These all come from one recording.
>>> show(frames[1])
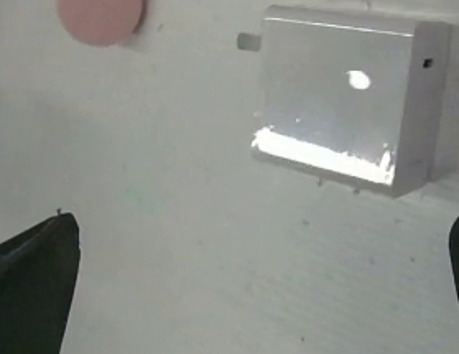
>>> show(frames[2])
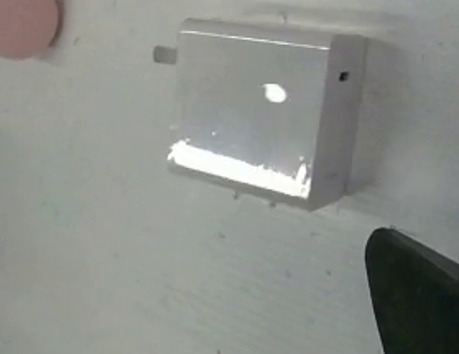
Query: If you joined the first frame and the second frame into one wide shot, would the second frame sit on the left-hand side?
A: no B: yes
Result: A: no
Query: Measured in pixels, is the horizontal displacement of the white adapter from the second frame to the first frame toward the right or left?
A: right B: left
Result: A: right
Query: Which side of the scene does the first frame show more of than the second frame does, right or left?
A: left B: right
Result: A: left
